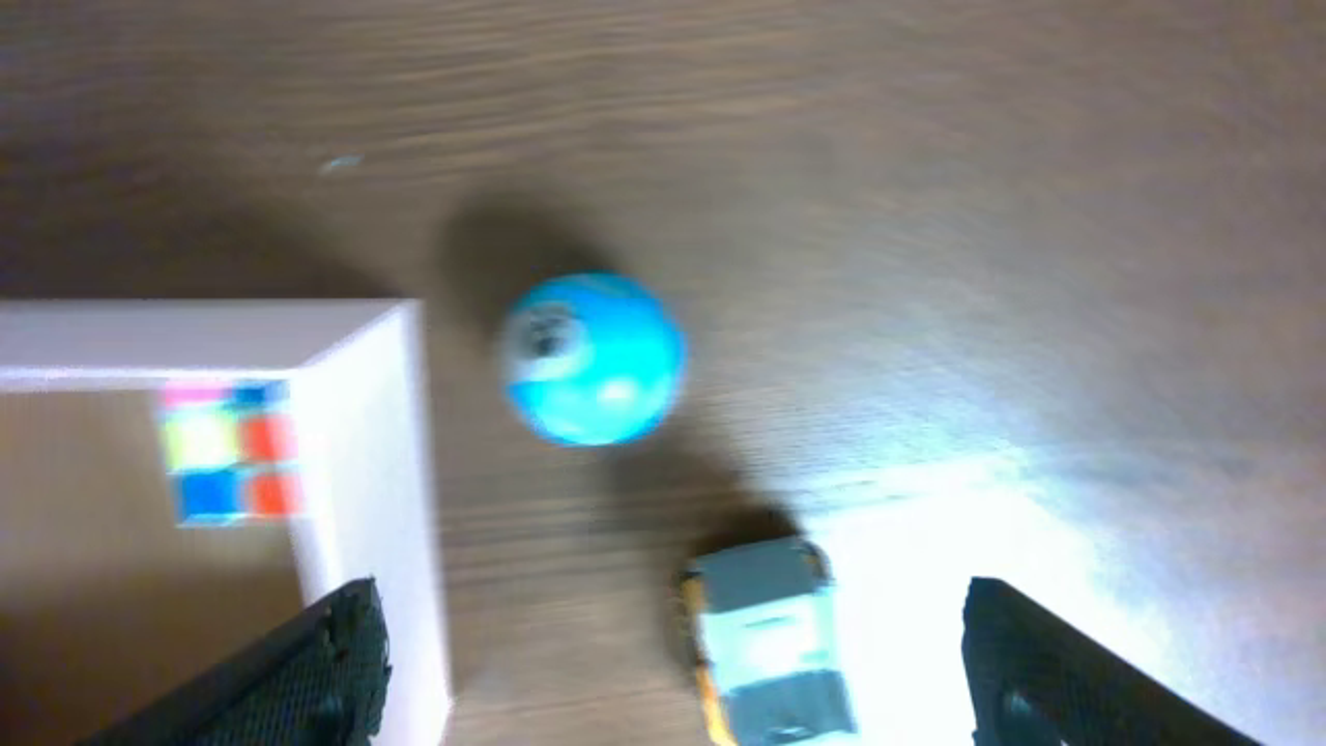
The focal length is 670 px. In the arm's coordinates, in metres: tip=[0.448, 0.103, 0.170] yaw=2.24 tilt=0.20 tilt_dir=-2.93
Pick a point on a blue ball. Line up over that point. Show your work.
Blue ball: at (591, 334)
Spot straight below the gripper: (624, 388)
Gap right in the image ≈ -0.010 m
Gap up in the image ≈ 0.017 m
Image right, in the arm's axes = (cos(yaw), sin(yaw)) = (cos(2.24), sin(2.24)) = (-0.620, 0.784)
Image up, in the arm's axes = (-sin(yaw), cos(yaw)) = (-0.784, -0.620)
Move = gap right · image right + gap up · image up = -0.010 · (-0.620, 0.784) + 0.017 · (-0.784, -0.620) = (-0.007, -0.018) m
Goal = tip + move = (0.448, 0.103) + (-0.007, -0.018) = (0.441, 0.085) m
Length of the move = √((-0.007)² + (-0.018)²) = 0.019 m
Lined up already (within 0.02 m)? 0.019 < 0.02, so yes
